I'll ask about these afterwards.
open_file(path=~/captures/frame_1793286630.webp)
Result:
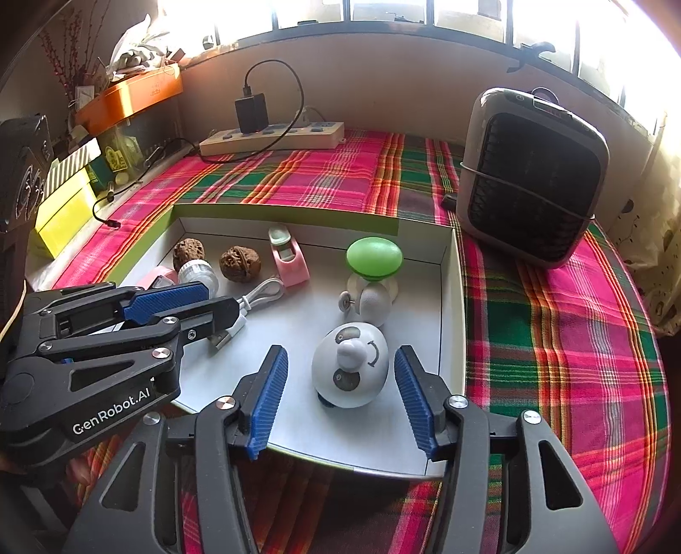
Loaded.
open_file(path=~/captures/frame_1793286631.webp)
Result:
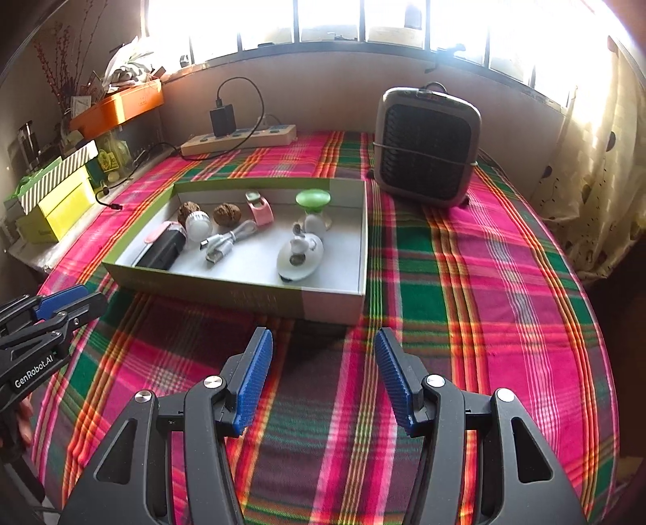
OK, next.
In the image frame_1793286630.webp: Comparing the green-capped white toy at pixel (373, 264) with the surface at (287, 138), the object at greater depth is the surface at (287, 138).
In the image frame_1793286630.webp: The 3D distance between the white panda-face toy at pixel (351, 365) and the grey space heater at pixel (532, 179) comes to 17.3 cm.
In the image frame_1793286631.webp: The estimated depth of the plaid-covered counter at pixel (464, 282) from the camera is 19.3 cm.
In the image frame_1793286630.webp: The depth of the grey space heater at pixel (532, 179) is 13.6 cm.
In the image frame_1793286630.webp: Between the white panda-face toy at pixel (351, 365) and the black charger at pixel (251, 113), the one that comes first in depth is the white panda-face toy.
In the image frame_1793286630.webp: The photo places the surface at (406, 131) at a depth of 40.3 cm.
